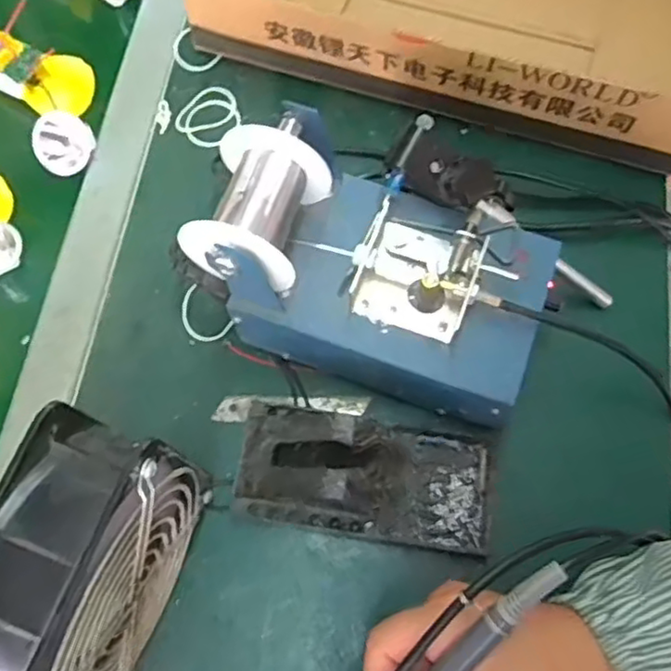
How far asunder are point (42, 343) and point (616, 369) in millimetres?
381

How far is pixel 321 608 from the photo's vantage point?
40.1cm

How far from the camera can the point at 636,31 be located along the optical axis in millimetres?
532

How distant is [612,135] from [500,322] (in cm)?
19.1

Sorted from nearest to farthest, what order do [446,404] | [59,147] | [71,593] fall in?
[71,593] → [446,404] → [59,147]

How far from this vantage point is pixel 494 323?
1.264 feet

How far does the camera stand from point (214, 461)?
1.421 feet

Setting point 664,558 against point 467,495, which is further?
point 467,495

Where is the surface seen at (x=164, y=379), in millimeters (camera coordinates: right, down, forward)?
(-116, 30, 450)

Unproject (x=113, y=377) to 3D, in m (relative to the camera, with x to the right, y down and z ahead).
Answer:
(-0.150, 0.029, 0.450)

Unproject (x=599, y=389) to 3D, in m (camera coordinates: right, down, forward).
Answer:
(0.170, 0.035, 0.425)

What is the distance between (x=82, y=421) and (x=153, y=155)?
267mm

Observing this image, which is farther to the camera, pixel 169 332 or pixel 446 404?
pixel 169 332

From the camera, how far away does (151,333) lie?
46.4cm

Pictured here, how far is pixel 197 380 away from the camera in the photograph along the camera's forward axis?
451mm

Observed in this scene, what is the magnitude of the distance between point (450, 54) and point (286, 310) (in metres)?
0.217

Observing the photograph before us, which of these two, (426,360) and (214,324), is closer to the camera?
(426,360)

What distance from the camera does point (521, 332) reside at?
38.3cm

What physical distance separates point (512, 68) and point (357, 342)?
22.0 centimetres

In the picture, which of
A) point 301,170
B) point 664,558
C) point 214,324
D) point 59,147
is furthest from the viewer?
point 59,147

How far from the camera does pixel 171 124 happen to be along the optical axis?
523mm

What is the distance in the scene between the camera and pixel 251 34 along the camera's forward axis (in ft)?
1.632

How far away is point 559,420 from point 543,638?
160mm
